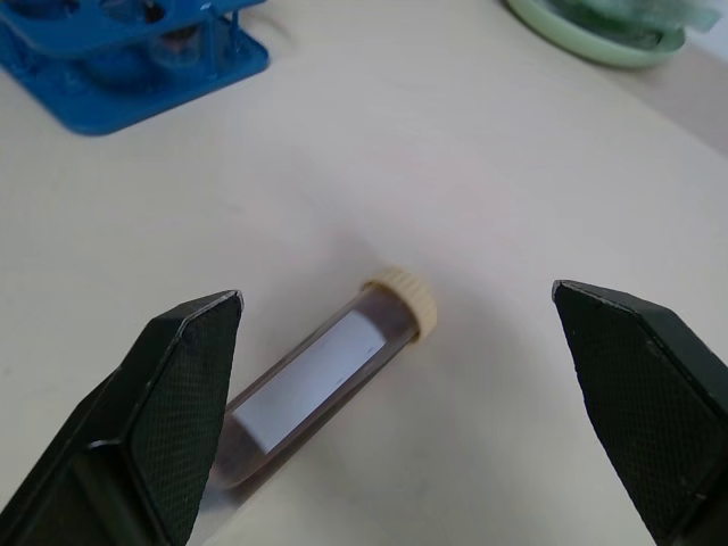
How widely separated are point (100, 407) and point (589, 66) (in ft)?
1.568

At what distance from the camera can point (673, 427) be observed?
6.4 cm

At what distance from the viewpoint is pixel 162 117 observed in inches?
9.37

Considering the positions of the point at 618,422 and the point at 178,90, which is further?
the point at 178,90

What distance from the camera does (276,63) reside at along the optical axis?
0.922ft

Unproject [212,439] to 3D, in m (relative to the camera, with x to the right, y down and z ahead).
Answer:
(-0.027, 0.031, 0.081)

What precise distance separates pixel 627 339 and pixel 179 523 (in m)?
0.077

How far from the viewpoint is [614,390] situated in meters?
0.078

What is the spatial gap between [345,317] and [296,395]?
0.035 m

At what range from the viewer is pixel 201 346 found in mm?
78

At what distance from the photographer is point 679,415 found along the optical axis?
63 mm

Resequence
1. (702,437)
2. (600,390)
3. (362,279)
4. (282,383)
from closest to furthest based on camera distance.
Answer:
1. (702,437)
2. (600,390)
3. (282,383)
4. (362,279)

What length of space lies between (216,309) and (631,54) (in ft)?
1.504

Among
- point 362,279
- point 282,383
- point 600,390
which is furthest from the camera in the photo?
point 362,279

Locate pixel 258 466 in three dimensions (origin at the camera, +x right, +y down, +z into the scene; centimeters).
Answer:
(-3.0, 5.9, 13.4)

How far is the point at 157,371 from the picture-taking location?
0.211 feet

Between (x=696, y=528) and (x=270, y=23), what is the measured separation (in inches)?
13.14

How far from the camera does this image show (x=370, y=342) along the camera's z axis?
0.162 m

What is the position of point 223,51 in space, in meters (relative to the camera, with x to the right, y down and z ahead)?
(-0.079, -0.127, 0.260)

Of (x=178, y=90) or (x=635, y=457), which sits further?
(x=178, y=90)

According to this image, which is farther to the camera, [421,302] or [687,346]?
[421,302]

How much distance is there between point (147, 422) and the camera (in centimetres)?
6.1

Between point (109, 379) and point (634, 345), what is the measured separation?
84mm
